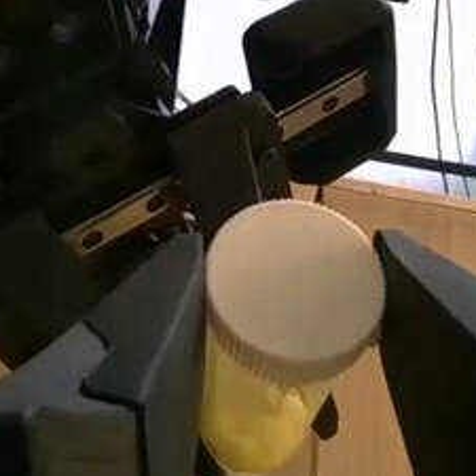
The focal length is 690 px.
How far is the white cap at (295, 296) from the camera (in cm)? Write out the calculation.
Real size ≈ 2.6 cm
Endpoints: (295, 202), (295, 383)
Apparent size = 383 − 202 = 181 px
Distance from the camera = focal length × real size / apparent size = 690 × 2.6 / 181 = 9.9 cm
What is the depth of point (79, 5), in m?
0.16
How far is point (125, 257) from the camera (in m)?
0.18
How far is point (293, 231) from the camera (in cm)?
10.2
